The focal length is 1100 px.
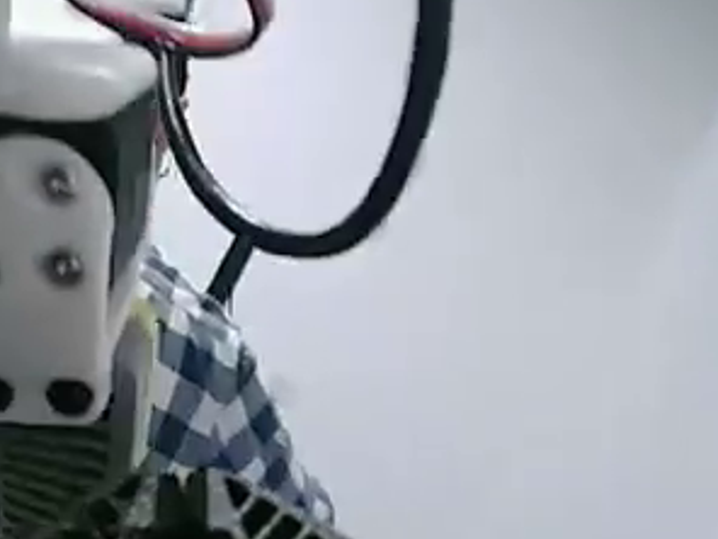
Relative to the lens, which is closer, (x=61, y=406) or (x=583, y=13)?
(x=61, y=406)

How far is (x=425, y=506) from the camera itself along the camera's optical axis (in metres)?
1.582

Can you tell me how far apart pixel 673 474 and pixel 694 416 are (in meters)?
0.086

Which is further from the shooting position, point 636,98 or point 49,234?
point 636,98

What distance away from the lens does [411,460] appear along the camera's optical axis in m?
1.608

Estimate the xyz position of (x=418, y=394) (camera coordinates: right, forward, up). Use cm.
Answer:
(8.8, 163.7, -18.6)

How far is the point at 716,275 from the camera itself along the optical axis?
1.602 metres

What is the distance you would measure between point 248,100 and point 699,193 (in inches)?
28.76

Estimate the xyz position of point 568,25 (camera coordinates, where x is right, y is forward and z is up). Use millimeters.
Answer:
(328, 1786, 383)

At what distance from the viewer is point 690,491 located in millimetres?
1518

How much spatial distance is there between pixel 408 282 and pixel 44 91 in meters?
1.566

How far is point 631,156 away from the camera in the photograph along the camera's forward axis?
169.8 centimetres

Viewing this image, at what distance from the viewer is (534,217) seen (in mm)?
1694

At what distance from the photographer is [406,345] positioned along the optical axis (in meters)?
1.662

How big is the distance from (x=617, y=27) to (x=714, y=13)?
14.2 centimetres

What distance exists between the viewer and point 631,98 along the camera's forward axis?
1728 millimetres

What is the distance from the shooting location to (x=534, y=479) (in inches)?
61.58

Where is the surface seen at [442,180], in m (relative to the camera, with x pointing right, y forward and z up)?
(0.129, 1.736, 0.137)

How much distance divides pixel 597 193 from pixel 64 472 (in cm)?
159.7

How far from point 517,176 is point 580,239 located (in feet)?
0.459

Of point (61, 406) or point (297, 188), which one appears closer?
point (61, 406)
